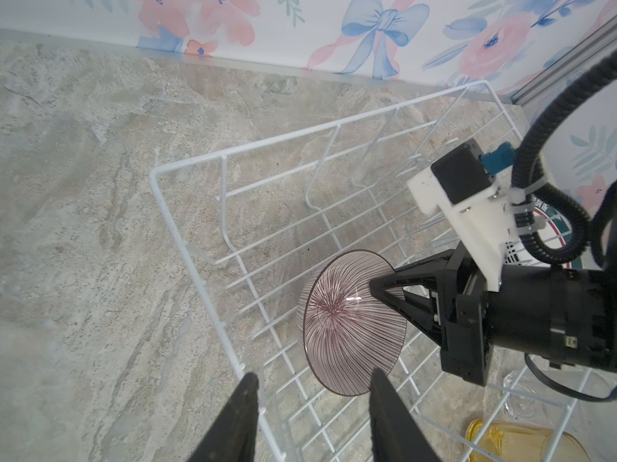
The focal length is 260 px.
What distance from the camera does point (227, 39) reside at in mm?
356

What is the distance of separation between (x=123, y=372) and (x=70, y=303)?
2.75 inches

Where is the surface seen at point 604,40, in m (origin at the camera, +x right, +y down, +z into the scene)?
(0.607, -0.365, 0.536)

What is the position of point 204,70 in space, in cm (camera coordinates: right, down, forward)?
(-13.4, -19.2, 33.8)

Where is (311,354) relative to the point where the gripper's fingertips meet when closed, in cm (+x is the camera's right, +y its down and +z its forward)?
(0.3, 4.4, 12.2)

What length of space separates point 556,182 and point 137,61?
883 mm

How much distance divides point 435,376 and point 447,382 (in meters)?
0.021

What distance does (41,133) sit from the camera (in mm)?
250

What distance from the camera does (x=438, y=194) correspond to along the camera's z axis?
175mm

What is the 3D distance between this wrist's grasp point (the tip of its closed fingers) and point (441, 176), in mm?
147

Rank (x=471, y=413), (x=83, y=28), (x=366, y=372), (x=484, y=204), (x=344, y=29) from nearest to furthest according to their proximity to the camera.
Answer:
(x=484, y=204) < (x=366, y=372) < (x=83, y=28) < (x=471, y=413) < (x=344, y=29)

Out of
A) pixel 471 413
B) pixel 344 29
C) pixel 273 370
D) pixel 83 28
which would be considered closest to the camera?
pixel 273 370

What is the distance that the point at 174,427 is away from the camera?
0.717ft

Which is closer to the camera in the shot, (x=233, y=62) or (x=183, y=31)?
(x=183, y=31)

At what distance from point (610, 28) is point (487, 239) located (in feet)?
2.356

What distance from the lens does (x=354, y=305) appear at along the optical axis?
0.827ft

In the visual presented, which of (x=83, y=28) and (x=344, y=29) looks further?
(x=344, y=29)

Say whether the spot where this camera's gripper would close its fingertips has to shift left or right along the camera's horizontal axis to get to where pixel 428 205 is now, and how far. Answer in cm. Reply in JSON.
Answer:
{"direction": "right", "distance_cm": 8.4}

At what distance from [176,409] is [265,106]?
336 mm

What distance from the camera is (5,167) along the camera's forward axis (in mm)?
232

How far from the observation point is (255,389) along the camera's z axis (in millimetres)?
84

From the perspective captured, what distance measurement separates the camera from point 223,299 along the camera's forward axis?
10.38 inches

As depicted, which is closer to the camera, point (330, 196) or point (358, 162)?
point (330, 196)

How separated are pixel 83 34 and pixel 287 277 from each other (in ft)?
1.147

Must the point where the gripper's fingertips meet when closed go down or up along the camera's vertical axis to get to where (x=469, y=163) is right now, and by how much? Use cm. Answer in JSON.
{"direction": "up", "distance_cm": 9.3}

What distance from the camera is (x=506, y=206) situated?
160 mm

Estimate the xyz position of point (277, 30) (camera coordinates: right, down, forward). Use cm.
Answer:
(-4.3, -25.9, 36.4)
